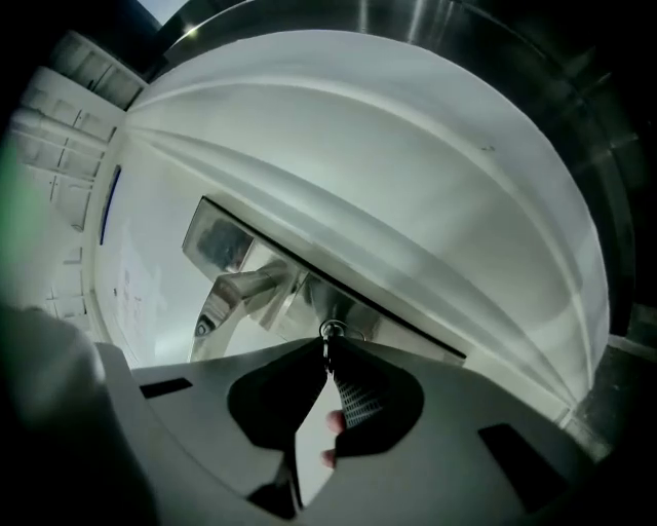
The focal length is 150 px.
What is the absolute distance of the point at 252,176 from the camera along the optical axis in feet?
0.341

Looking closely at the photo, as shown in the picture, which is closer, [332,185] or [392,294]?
[332,185]

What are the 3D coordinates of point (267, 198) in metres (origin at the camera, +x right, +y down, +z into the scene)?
(-0.045, -0.045, 0.103)

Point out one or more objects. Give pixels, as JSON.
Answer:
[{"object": "key", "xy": [326, 344]}]

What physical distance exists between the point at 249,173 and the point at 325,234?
0.259 feet

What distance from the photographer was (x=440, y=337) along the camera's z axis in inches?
4.43

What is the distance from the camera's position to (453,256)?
8.5cm

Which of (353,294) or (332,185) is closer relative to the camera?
(332,185)

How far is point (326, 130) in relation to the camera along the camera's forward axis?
0.275ft

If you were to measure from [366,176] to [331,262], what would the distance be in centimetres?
6.9

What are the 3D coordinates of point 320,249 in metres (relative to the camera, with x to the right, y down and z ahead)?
(-0.008, -0.010, 0.126)

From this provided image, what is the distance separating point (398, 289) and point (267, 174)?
12.5 centimetres

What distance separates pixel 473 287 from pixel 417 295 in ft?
0.140

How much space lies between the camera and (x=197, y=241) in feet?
0.464

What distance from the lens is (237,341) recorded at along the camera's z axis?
0.474ft

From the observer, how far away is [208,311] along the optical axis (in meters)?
0.073

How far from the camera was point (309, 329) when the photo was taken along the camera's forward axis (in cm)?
12.6
